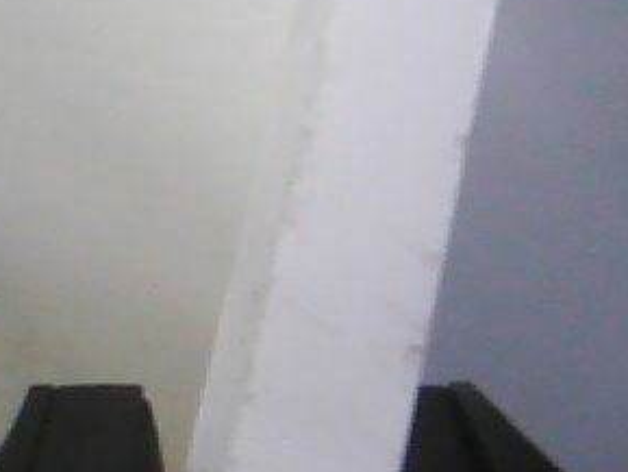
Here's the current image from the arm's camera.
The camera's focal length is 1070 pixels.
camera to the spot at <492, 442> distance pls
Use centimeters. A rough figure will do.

10 cm

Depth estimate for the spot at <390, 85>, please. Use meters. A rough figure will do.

0.09 m

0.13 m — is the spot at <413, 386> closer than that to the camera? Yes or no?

yes

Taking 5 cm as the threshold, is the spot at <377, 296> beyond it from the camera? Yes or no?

yes

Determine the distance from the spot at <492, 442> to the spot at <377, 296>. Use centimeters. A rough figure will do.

2 cm

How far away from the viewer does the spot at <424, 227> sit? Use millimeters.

90 mm

